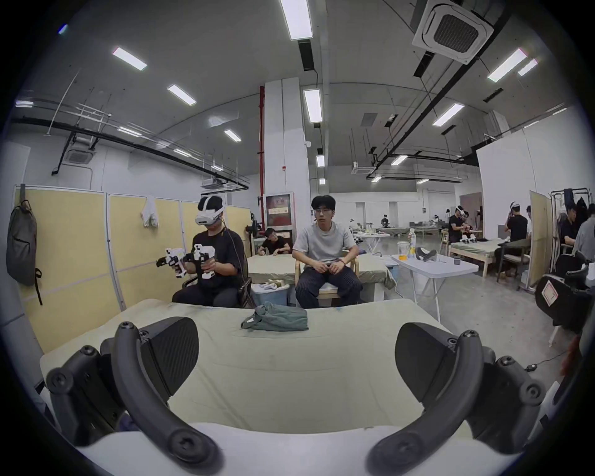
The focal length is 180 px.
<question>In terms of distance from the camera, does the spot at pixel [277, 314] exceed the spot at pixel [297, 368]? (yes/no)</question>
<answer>yes</answer>
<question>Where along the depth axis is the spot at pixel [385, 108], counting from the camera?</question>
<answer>16.4 feet</answer>
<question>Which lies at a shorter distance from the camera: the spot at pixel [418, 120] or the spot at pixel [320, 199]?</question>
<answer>the spot at pixel [320, 199]</answer>
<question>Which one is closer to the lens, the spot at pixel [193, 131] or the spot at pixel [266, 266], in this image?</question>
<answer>the spot at pixel [266, 266]</answer>
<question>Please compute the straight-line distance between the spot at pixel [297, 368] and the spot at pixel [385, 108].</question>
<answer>25.7 feet</answer>
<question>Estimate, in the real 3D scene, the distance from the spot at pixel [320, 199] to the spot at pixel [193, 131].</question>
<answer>21.6 feet</answer>
